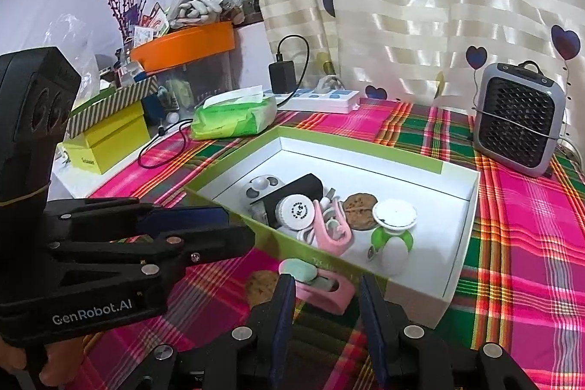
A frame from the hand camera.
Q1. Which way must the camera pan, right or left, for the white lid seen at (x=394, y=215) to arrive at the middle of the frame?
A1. Right.

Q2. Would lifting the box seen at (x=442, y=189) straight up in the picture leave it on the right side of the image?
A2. Yes.

